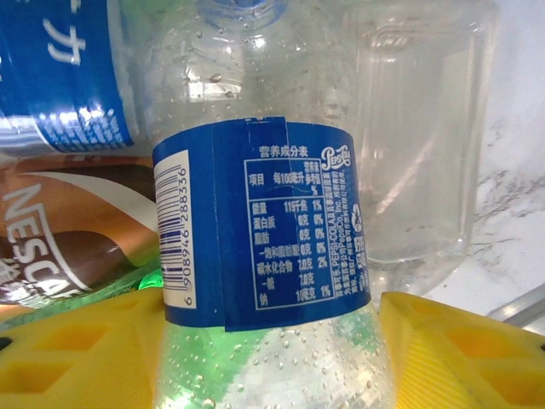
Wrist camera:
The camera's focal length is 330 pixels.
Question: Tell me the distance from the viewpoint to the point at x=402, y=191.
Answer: Estimated at 17.5 cm.

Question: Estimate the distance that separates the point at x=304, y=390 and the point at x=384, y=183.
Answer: That's roughly 12.7 cm.

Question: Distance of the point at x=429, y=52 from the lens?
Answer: Around 16.6 cm.

